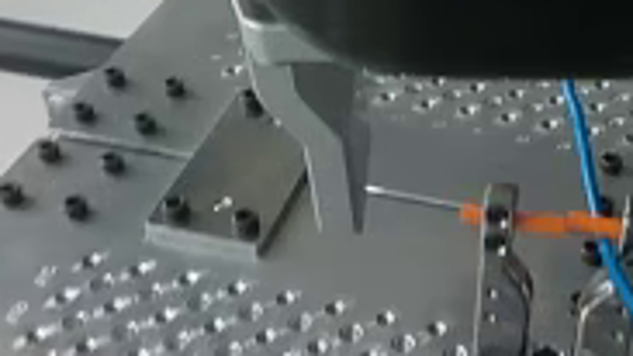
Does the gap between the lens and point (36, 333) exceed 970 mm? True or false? false
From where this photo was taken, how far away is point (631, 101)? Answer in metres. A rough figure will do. approximately 0.50 m
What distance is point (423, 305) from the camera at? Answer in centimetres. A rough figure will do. approximately 40 cm
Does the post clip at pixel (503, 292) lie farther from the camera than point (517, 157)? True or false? false
